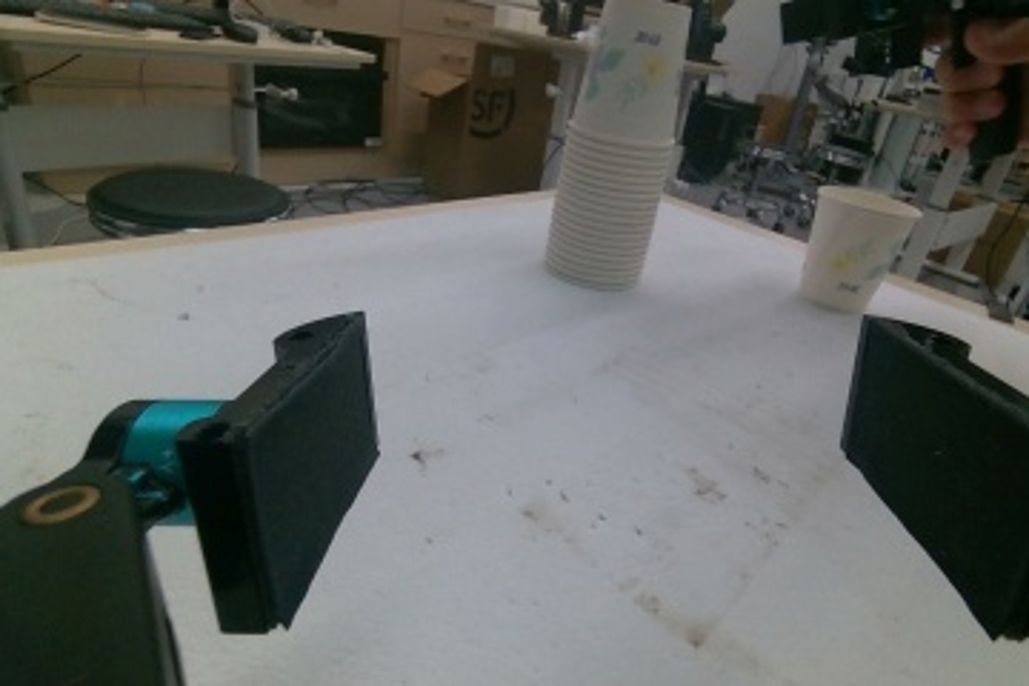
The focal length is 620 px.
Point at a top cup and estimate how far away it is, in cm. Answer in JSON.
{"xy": [635, 64], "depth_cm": 37.1}
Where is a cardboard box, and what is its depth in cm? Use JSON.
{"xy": [490, 107], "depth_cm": 260.3}
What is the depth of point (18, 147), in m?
1.430
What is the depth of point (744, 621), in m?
0.198
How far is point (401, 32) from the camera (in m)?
2.715
